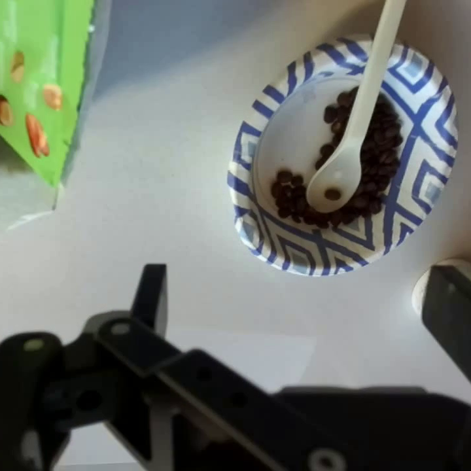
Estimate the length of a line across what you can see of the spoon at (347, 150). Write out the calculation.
Actual size ≈ 12.0 cm
Endpoints: (322, 212), (395, 38)
Size in the image = √((395 − 322)² + (212 − 38)²) = 189 px
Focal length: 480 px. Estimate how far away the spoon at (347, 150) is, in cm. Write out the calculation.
Depth = focal length × actual size ÷ size in the image = 480 × 12.0 ÷ 189 = 30.5 cm
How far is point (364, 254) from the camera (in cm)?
32.7
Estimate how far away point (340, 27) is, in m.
0.28
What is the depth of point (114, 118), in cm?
27.3
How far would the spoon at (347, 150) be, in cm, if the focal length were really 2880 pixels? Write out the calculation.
Depth = focal length × actual size ÷ size in the image = 2880 × 12.0 ÷ 189 = 182.9 cm
